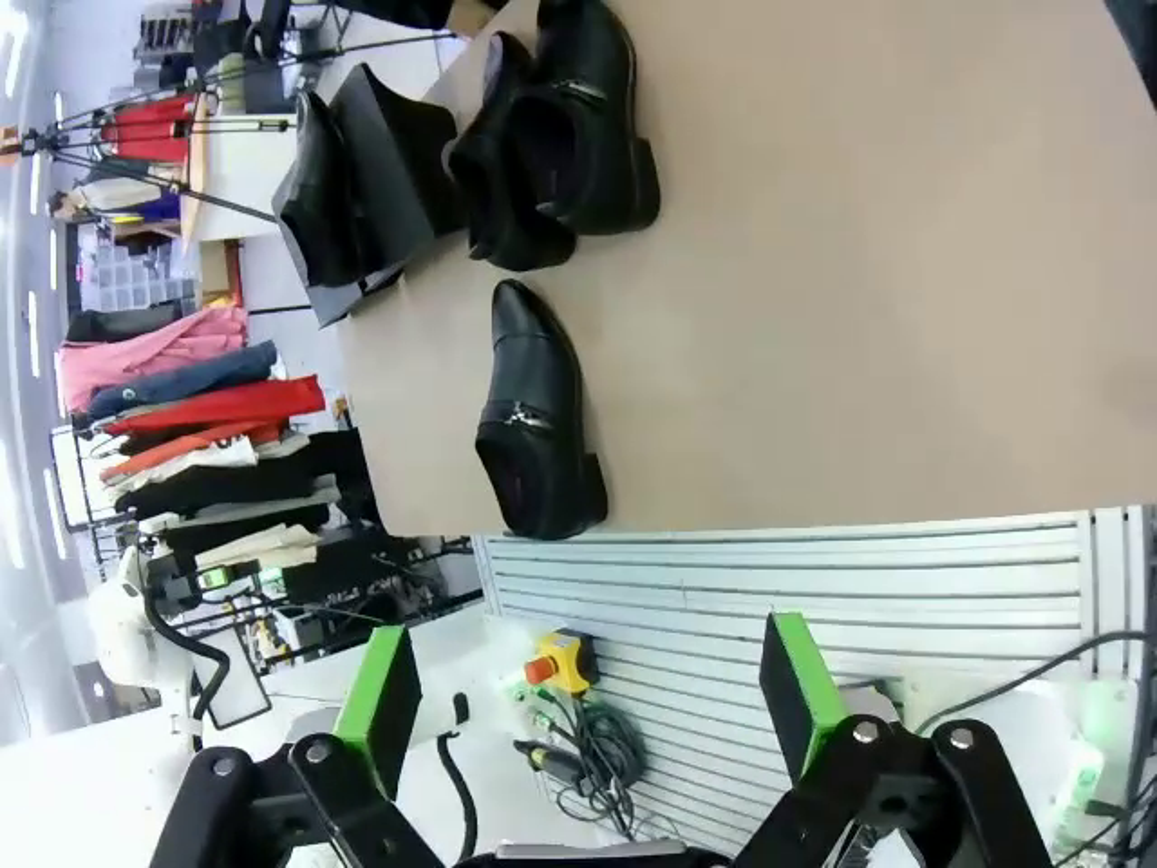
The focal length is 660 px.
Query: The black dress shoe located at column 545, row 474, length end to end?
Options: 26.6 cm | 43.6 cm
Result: 26.6 cm
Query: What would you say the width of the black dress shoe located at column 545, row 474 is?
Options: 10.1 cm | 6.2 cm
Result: 10.1 cm
